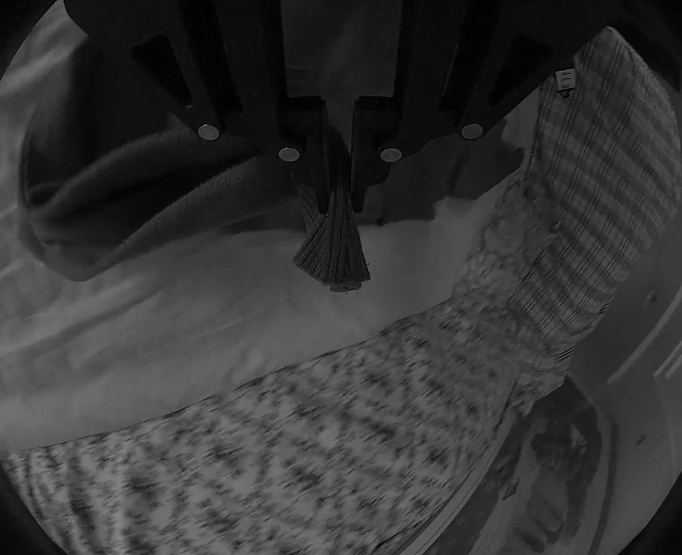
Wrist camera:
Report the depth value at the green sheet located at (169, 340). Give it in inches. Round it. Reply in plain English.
It's 10 inches away.
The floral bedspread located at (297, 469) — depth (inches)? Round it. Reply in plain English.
Roughly 11 inches from the viewpoint.
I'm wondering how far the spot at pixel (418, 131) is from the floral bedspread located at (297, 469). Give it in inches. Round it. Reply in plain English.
Close to 15 inches.
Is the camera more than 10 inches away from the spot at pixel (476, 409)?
yes
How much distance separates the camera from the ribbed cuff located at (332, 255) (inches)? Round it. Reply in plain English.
Roughly 5 inches from the viewpoint.
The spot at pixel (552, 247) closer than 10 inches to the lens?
no
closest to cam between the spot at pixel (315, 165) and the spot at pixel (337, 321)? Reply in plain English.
The spot at pixel (315, 165) is in front.
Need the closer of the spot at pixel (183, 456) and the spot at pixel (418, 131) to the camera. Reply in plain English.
The spot at pixel (418, 131) is the nearer one.
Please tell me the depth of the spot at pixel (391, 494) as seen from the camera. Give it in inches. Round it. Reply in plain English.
Maybe 11 inches.
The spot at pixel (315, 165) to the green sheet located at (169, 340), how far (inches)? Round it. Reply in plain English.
The distance is about 11 inches.
